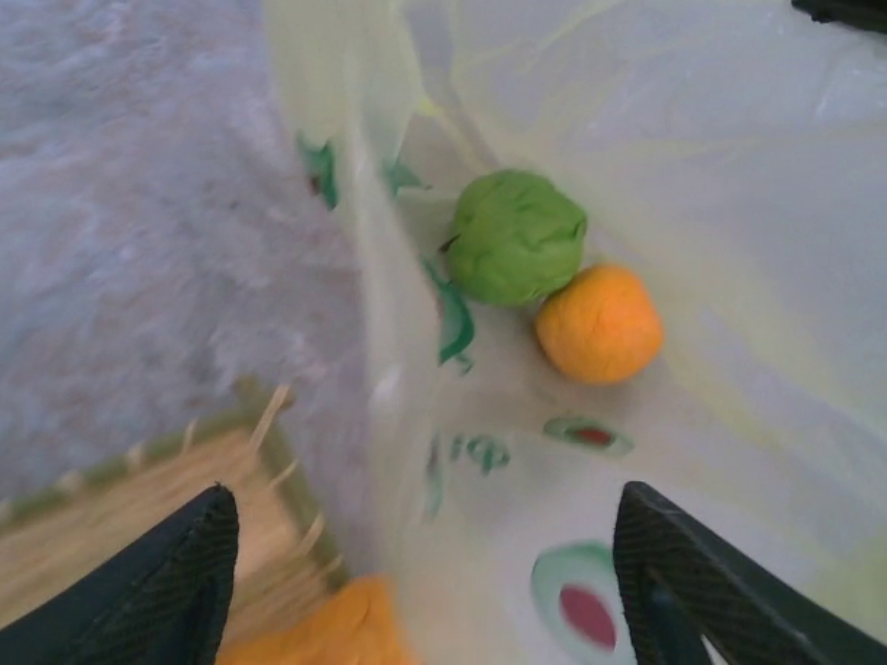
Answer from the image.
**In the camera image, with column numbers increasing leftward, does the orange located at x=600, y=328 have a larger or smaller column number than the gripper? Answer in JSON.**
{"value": "smaller"}

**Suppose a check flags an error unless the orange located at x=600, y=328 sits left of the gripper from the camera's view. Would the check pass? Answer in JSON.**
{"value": "no"}

